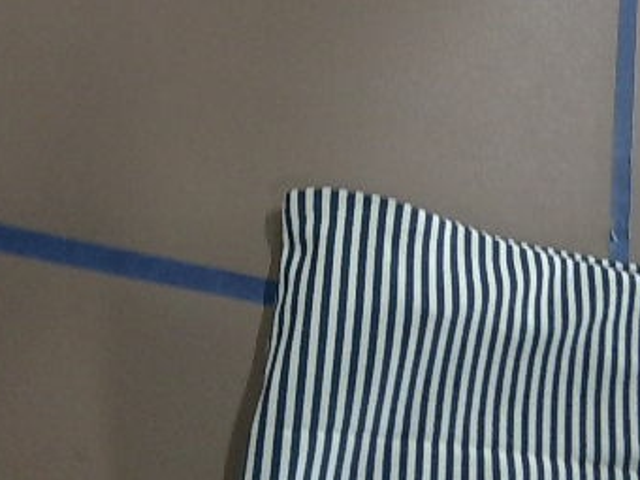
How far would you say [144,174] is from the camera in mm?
346

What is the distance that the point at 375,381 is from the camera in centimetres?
33.4

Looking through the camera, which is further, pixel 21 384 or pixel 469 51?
pixel 469 51

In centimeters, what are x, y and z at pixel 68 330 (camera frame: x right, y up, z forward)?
(-8.8, -3.2, 32.6)

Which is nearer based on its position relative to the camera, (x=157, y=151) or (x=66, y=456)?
(x=66, y=456)

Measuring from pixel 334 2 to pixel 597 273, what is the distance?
0.535ft

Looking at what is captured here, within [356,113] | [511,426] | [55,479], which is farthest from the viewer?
[356,113]

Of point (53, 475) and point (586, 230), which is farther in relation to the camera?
point (586, 230)

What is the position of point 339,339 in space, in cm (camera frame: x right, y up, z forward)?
(0.8, -3.8, 33.6)

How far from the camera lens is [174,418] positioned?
324 mm

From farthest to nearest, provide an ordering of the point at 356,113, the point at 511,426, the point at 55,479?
the point at 356,113
the point at 511,426
the point at 55,479

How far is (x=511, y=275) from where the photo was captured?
35.2cm

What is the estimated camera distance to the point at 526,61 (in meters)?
0.389

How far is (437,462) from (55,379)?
0.457ft

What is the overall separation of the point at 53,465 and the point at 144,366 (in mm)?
43

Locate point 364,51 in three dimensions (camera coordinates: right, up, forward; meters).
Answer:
(0.019, 0.081, 0.376)

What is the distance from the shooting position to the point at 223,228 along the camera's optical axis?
34.5 centimetres

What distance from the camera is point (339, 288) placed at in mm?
342

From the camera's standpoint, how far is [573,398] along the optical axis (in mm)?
345

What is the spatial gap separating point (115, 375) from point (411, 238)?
121 mm

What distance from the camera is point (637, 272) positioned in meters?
0.366

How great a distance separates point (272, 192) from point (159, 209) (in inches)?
1.71

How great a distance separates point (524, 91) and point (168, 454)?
21.2 cm
